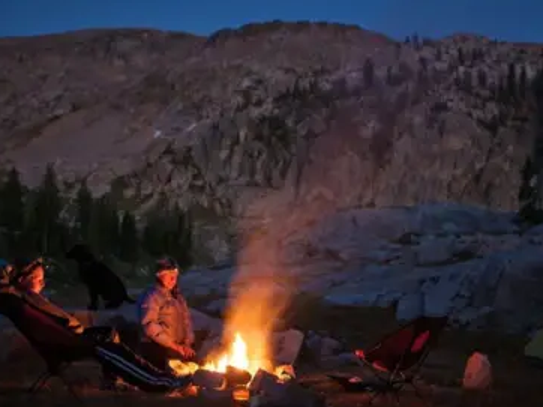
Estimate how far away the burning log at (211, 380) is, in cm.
752.7
